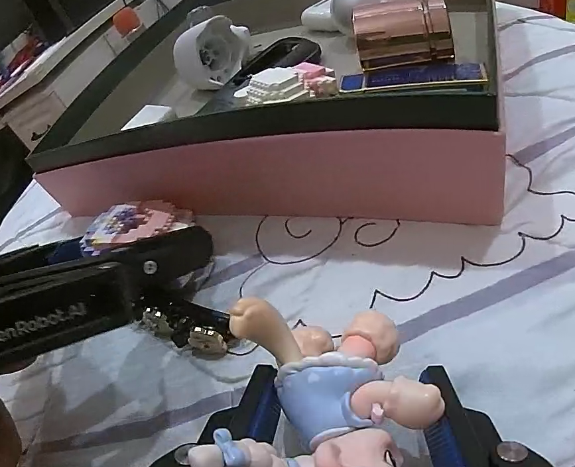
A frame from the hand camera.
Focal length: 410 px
For the log: distance between the brick model @ (136, 220) and the spot at pixel (444, 208)?
[A] 5.4in
[B] 18.1in
[C] 9.9in
Answer: A
What depth would a depth sensor at the camera report for the brick model @ (136, 220)?
[A] 7.3in
[B] 11.2in
[C] 17.2in
[D] 26.3in
Answer: A
I need to know which is nearer the camera, the spot at pixel (345, 59) or the spot at pixel (75, 433).
[A] the spot at pixel (345, 59)
[B] the spot at pixel (75, 433)
Answer: B
Give me the range from the camera to the spot at pixel (521, 198).
[A] 2.2in
[B] 5.8in
[C] 9.5in
[D] 3.6in
Answer: B
camera to the spot at pixel (531, 107) distance pls
[A] 10.7in
[B] 25.5in
[C] 16.5in
[D] 6.9in
Answer: D
How far away does the spot at pixel (444, 208) sit from the point where this was shot?
[A] 18.4in
[B] 12.5in
[C] 8.6in
[D] 5.8in
Answer: D
